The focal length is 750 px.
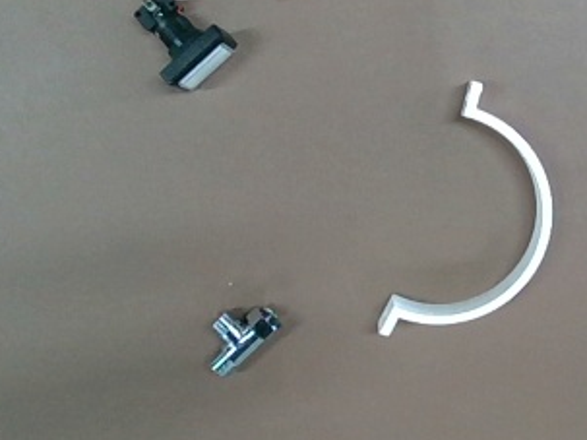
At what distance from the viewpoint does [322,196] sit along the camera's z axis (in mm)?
548

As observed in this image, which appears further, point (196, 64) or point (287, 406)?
point (287, 406)

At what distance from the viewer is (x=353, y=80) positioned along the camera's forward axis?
53.2cm

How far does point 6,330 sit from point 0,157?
12.6 centimetres

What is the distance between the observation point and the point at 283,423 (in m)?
0.581

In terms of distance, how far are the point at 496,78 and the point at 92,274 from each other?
12.78 inches

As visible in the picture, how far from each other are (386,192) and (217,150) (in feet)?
0.405

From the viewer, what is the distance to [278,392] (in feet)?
1.894

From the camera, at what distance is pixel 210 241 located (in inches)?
22.16

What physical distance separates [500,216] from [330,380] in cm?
17.8

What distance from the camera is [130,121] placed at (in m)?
0.555

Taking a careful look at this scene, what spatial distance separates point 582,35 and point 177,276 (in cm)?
34.0

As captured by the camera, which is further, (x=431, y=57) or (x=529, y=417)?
(x=529, y=417)

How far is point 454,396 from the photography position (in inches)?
22.17

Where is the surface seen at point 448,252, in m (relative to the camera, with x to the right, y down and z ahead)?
(0.114, 0.024, 0.544)

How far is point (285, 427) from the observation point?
581 millimetres

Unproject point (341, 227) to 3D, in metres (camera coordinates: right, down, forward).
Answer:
(0.036, 0.006, 0.550)

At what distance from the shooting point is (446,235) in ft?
1.779

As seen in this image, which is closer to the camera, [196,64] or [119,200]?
[196,64]

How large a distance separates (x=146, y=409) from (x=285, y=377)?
108mm

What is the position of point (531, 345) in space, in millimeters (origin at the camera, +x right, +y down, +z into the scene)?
(180, 96, 550)
